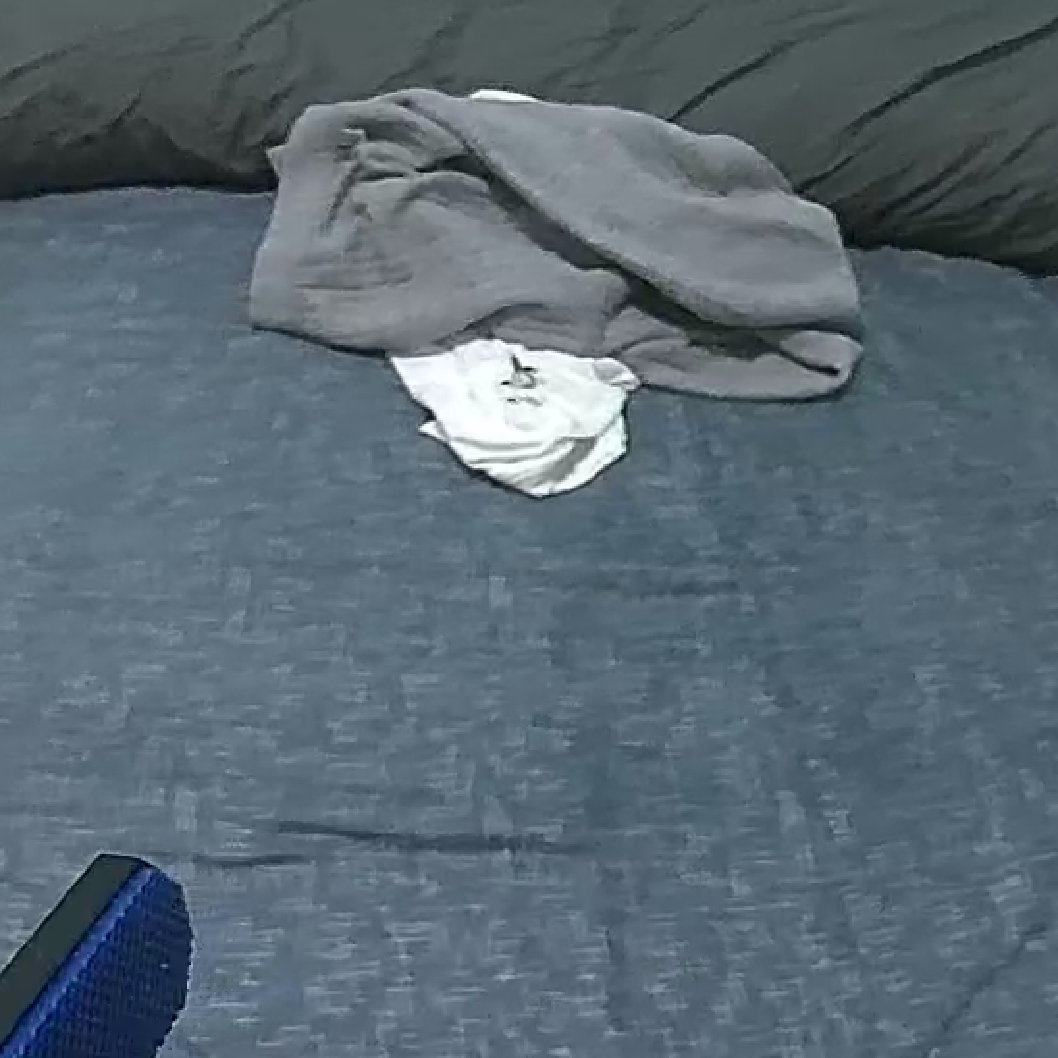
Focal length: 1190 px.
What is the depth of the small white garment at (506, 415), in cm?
75.9
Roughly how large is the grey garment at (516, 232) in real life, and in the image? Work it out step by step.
Actual span ≈ 42.8 cm
Endpoints: (274, 201), (853, 277)
Span in pixels = sqrt((853 - 274)^2 + (277 - 201)^2) = 584 px
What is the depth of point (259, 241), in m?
0.843
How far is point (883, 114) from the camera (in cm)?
96.1
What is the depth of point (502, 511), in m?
0.690
